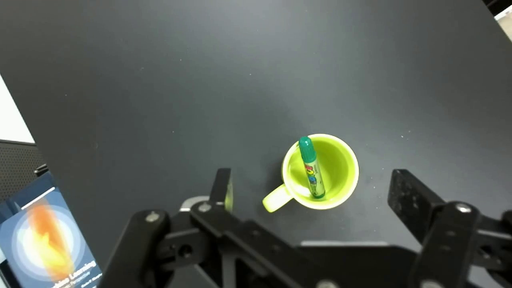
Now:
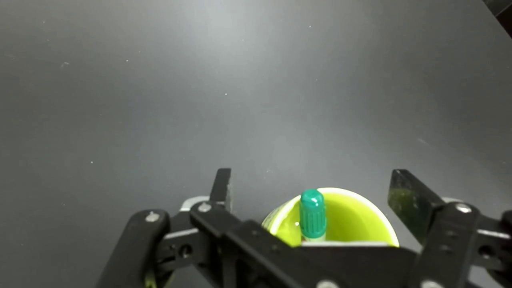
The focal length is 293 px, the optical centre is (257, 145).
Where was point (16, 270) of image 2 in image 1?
[147, 197]
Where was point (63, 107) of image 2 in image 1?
[148, 98]
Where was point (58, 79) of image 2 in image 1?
[140, 79]
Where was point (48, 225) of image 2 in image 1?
[157, 171]
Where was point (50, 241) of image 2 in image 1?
[160, 180]
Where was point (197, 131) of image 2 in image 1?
[235, 103]
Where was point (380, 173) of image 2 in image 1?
[362, 117]
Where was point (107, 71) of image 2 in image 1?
[169, 69]
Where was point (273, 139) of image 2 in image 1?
[286, 102]
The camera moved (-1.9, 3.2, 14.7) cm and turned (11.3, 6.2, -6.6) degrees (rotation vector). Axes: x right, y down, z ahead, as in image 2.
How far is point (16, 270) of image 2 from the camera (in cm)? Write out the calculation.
In image 1: (147, 197)
Lens distortion: small
Without the rotation = (147, 197) rotated by (-11.3, -6.2, 6.6) degrees = (92, 247)
Parallax in x = 92 - 16 = 76 px
Pixels from centre = 92 - 257 = -165 px
Depth = (focal length * move right - pixels from centre * move ahead) / parallax = (293 * (-1.9) - (-165) * 14.7) / 76 = (-556.7 - (-2425.5)) / 76 = 1868.8 / 76 = 24.6 cm
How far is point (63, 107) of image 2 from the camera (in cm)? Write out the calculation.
In image 1: (148, 98)
Lens distortion: small
Without the rotation = (148, 98) rotated by (-11.3, -6.2, 6.6) degrees = (115, 141)
Parallax in x = 115 - 63 = 52 px
Pixels from centre = 115 - 257 = -142 px
Depth = (focal length * move right - pixels from centre * move ahead) / parallax = (293 * (-1.9) - (-142) * 14.7) / 52 = (-556.7 - (-2087.4)) / 52 = 1530.7 / 52 = 29.4 cm
